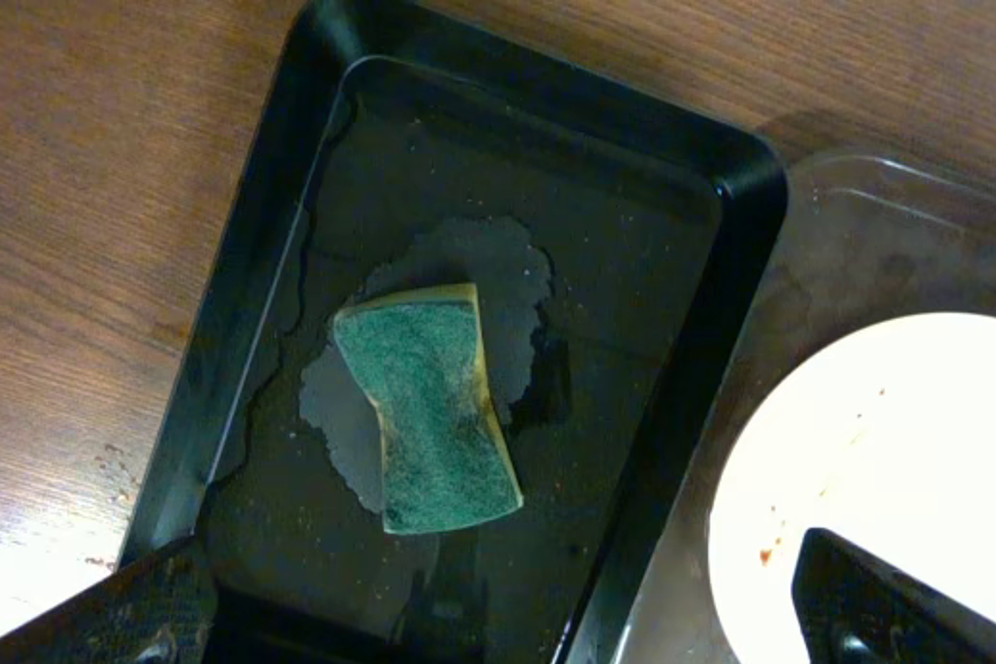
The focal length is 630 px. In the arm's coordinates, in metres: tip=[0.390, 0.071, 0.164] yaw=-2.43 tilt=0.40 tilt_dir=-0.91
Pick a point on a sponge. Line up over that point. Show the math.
Sponge: at (411, 346)
Going straight down, the gripper lands at: (497, 408)
Error right in the picture ≈ -0.033 m
Error up in the picture ≈ 0.026 m
Picture right, in the arm's axes = (cos(yaw), sin(yaw)) = (cos(-2.43), sin(-2.43)) = (-0.757, -0.653)
Picture up, in the arm's axes = (-sin(yaw), cos(yaw)) = (0.653, -0.757)
Move = error right × picture right + error up × picture up = -0.033 × (-0.757, -0.653) + 0.026 × (0.653, -0.757) = (0.042, 0.002) m
Goal = tip + move = (0.390, 0.071) + (0.042, 0.002) = (0.432, 0.073) m
Distance to move = √(0.042² + 0.002²) = 0.042 m
Lined up to begin with (within 0.02 m)? 0.042 ≥ 0.02, so no
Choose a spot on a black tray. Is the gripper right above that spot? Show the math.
Black tray: at (432, 125)
Going straight down, the gripper lands at: (497, 408)
Error right in the picture ≈ -0.028 m
Error up in the picture ≈ 0.116 m
Picture right, in the arm's axes = (cos(yaw), sin(yaw)) = (cos(-2.43), sin(-2.43)) = (-0.757, -0.653)
Picture up, in the arm's axes = (-sin(yaw), cos(yaw)) = (0.653, -0.757)
Move = error right × picture right + error up × picture up = -0.028 × (-0.757, -0.653) + 0.116 × (0.653, -0.757) = (0.097, -0.070) m
Goal = tip + move = (0.390, 0.071) + (0.097, -0.070) = (0.487, 0.001) m
Distance to move = √(0.097² + (-0.070)²) = 0.120 m
Lined up (within 0.02 m)? 0.120 ≥ 0.02, so no
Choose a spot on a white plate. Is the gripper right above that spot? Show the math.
White plate: at (931, 442)
Going straight down, the gripper lands at: (497, 408)
Error right in the picture ≈ 0.192 m
Error up in the picture ≈ -0.016 m
Picture right, in the arm's axes = (cos(yaw), sin(yaw)) = (cos(-2.43), sin(-2.43)) = (-0.757, -0.653)
Picture up, in the arm's axes = (-sin(yaw), cos(yaw)) = (0.653, -0.757)
Move = error right × picture right + error up × picture up = 0.192 × (-0.757, -0.653) + (-0.016) × (0.653, -0.757) = (-0.156, -0.113) m
Goal = tip + move = (0.390, 0.071) + (-0.156, -0.113) = (0.234, -0.042) m
Distance to move = √((-0.156)² + (-0.113)²) = 0.193 m
Lined up (within 0.02 m)? 0.193 ≥ 0.02, so no
